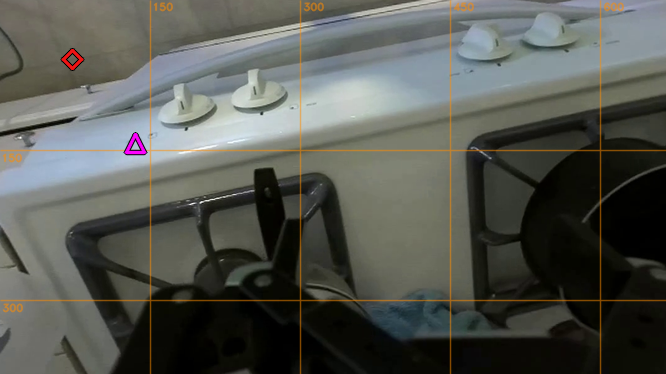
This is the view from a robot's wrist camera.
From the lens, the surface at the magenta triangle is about 44.6 cm away.
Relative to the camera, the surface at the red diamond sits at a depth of 125.0 cm.
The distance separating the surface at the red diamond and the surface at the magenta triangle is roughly 100.3 cm.
